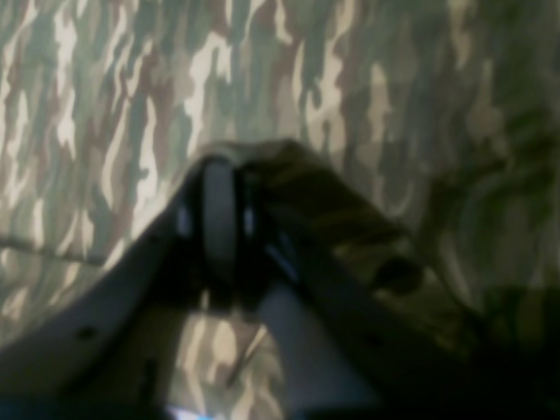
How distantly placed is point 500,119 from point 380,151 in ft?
0.209

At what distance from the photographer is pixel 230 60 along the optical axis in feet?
0.858

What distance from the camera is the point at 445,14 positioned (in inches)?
9.09

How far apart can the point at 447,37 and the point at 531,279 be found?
5.65 inches

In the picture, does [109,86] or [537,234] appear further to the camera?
[109,86]

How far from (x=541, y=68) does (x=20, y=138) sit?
385 mm

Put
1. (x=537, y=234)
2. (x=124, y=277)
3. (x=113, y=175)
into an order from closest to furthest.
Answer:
(x=124, y=277)
(x=537, y=234)
(x=113, y=175)

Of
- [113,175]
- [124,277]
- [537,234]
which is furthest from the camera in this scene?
[113,175]

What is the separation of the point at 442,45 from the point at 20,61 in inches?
13.92

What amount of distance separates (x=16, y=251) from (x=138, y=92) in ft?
0.538

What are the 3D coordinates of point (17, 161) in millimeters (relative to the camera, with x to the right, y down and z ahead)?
(-236, -43, 294)

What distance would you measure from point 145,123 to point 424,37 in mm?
199

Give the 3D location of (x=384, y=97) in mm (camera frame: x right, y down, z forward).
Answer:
(62, -69, 232)

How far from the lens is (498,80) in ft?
0.724

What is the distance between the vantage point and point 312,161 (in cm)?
23.4

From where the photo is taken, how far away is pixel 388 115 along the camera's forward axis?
23.0cm

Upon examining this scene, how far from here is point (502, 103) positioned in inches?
8.62

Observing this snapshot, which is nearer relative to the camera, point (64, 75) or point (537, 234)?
point (537, 234)

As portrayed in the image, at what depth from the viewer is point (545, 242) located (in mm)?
207

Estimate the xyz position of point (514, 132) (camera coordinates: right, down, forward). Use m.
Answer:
(0.126, -0.042, 0.216)

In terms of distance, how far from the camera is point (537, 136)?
0.214m

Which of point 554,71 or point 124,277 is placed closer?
point 124,277

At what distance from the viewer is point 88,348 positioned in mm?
51
